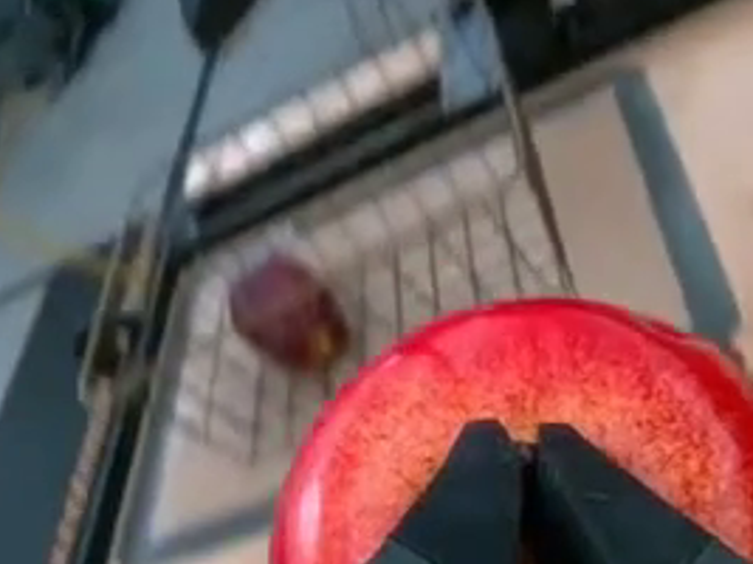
Approaching the red round toy apple @ (545, 359) to sweep it over to the dark red apple @ (289, 322): come at it from the left or right, in camera terms? right
Which direction, right or left, should a viewer glance to move from the red round toy apple @ (545, 359) over to the dark red apple @ (289, 322) in this picture? left
If the two objects were actually the same size, which would look smaller in the image, the dark red apple @ (289, 322) or the red round toy apple @ (545, 359)? the dark red apple
